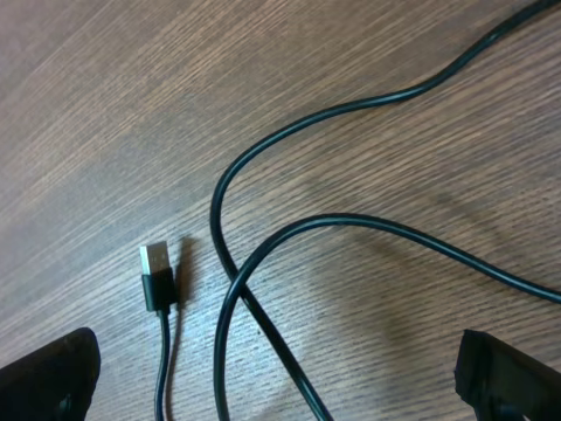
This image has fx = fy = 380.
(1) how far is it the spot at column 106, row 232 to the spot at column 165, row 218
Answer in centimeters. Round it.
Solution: 4cm.
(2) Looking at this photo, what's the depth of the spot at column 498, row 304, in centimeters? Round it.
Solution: 12cm.
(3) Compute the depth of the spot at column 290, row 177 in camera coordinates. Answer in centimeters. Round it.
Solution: 15cm.
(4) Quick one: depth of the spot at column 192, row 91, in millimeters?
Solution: 182mm.
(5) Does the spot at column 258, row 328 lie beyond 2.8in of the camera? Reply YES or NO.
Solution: YES.
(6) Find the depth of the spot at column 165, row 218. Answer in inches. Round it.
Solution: 7in.
